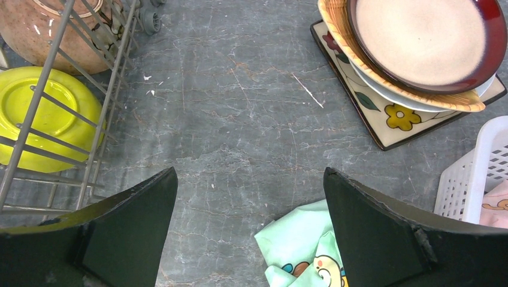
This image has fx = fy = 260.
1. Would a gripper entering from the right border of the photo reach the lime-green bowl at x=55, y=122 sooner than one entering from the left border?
no
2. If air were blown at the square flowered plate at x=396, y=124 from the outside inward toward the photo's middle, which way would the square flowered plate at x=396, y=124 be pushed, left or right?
left
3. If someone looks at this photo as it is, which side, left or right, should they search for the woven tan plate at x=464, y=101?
right
